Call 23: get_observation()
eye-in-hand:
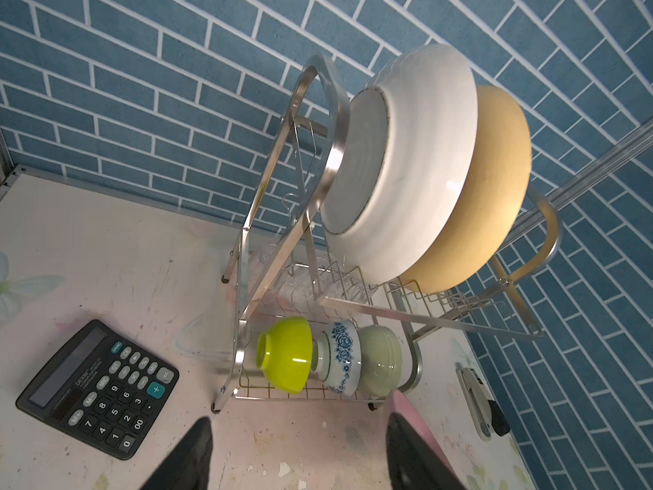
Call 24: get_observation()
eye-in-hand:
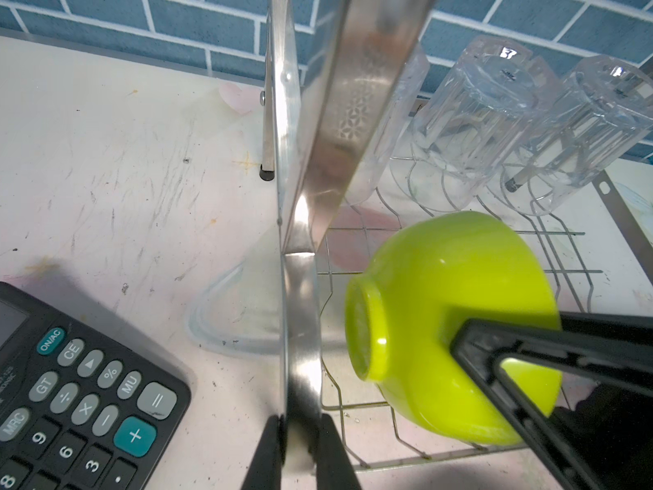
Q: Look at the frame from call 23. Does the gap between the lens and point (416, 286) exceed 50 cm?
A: No.
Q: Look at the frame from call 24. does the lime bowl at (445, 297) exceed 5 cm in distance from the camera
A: Yes.
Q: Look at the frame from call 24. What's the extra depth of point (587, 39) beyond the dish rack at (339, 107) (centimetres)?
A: 31.2 cm.
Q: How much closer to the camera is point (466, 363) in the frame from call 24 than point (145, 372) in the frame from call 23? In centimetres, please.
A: 27.2 cm.
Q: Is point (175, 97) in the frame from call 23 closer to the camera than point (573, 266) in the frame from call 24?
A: No.
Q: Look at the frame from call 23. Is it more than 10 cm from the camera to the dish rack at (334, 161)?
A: Yes.
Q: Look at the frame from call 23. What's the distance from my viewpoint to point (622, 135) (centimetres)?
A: 71.9 cm.
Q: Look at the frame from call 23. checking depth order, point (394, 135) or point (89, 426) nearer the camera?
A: Point (394, 135).
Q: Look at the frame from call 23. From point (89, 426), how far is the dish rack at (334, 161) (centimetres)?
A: 40.8 cm.
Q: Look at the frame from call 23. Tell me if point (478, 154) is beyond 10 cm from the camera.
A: Yes.
